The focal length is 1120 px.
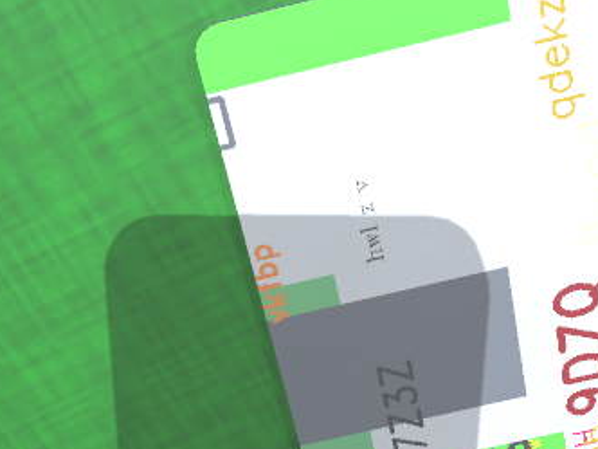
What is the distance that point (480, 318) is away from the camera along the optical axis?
137 mm

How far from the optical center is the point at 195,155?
0.414ft

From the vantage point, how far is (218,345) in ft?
0.45

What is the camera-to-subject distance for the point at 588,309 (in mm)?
138

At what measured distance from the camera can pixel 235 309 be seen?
0.14m

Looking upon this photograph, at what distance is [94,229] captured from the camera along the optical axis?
12.9 cm

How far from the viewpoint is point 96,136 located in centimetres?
12.4
